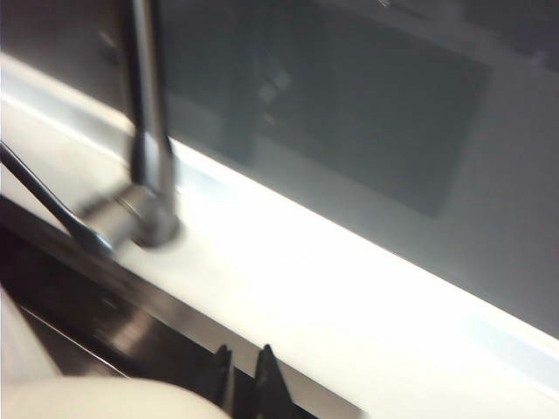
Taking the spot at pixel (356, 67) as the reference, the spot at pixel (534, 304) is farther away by 6 cm.
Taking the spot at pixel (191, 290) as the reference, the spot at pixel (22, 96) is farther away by 9 cm.
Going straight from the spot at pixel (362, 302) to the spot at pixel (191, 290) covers 16 cm.
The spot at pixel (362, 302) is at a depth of 38 cm.
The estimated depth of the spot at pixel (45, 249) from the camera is 37 cm.
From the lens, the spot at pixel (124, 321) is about 34 cm away.
